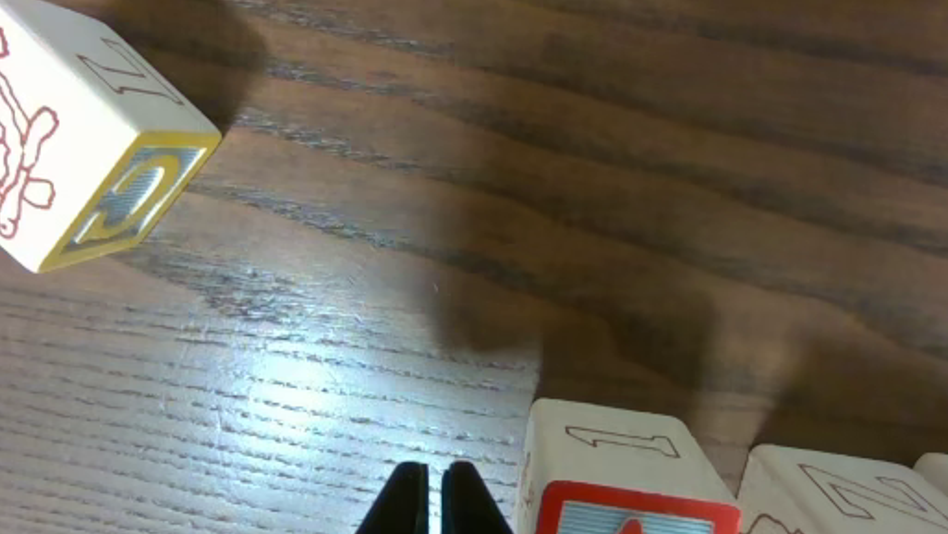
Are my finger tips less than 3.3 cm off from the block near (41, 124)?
No.
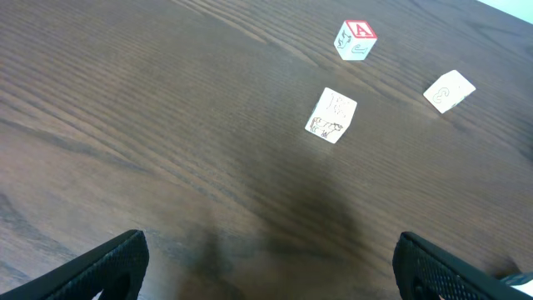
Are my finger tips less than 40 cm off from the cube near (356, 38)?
Yes.
